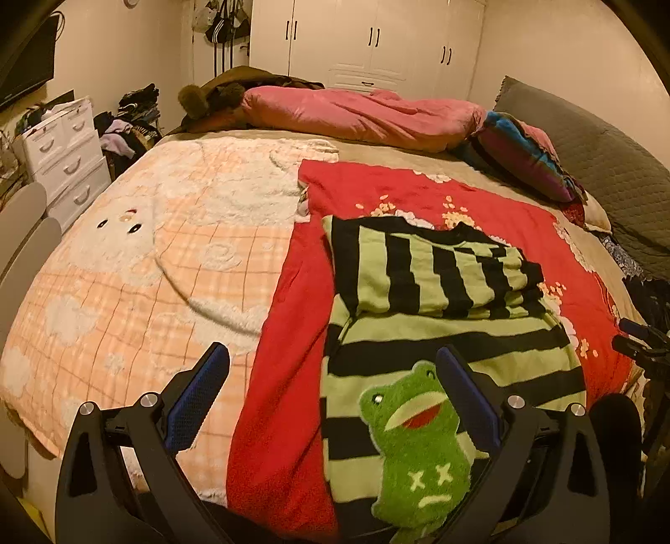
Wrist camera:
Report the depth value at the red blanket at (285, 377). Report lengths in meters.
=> Maybe 0.238 m.
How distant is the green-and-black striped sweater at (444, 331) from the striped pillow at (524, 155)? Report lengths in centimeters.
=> Somewhere around 84.4 cm.
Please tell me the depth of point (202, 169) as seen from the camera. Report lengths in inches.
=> Estimated at 22.9 in.
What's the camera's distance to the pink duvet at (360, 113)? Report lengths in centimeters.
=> Somewhere near 78.8 cm.
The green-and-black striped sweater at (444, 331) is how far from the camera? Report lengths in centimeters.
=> About 30.3 cm from the camera.
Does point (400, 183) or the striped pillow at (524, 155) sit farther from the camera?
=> Probably the striped pillow at (524, 155).
